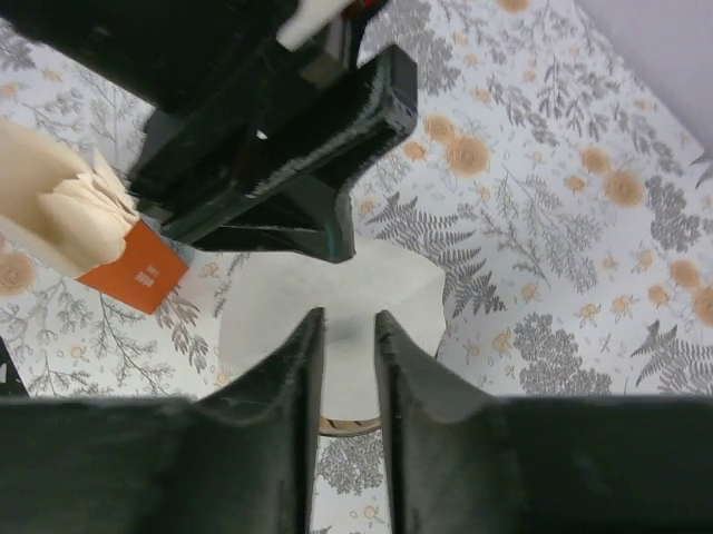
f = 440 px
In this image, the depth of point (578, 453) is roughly 3.1 cm.
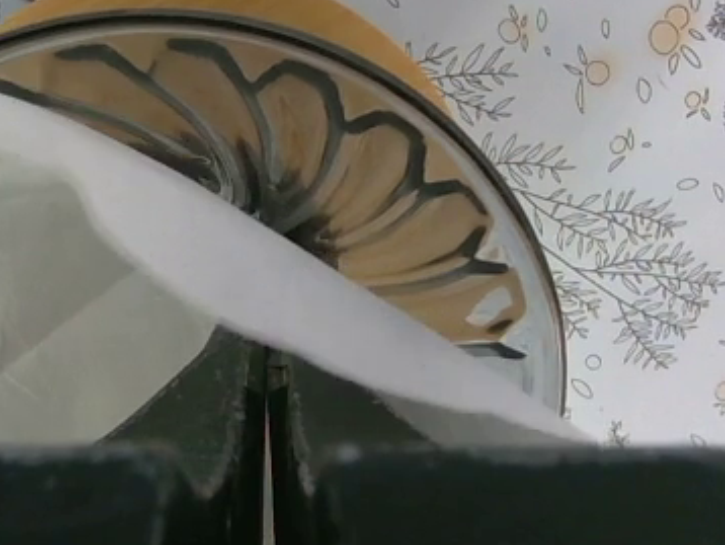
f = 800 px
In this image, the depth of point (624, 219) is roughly 28.9 cm.
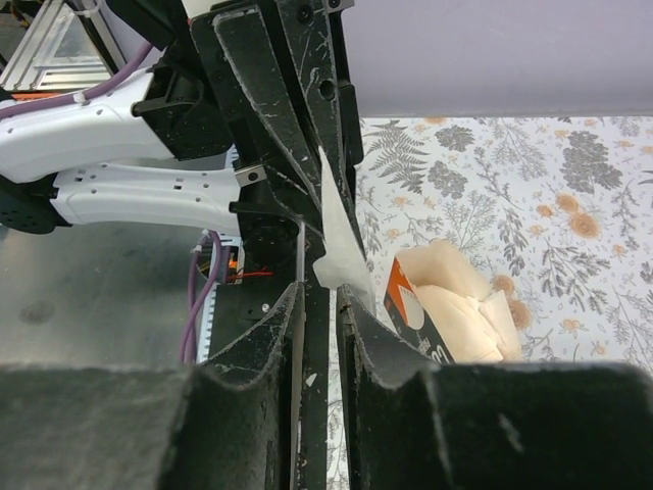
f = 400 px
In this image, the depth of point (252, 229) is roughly 42.8 cm.
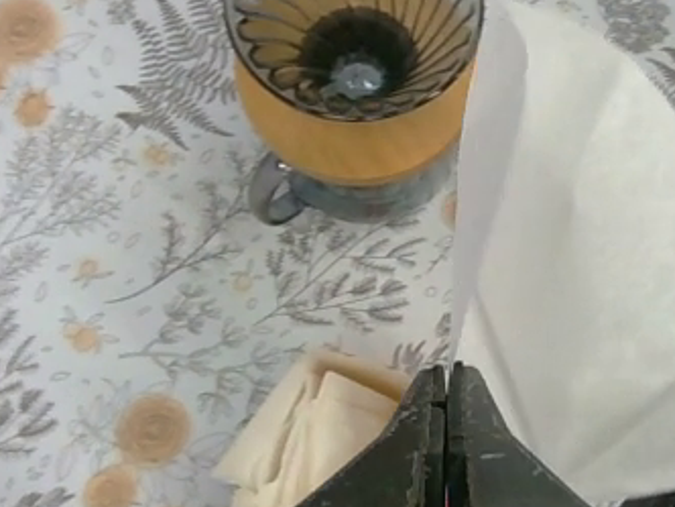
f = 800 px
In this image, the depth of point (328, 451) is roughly 35.0 cm.
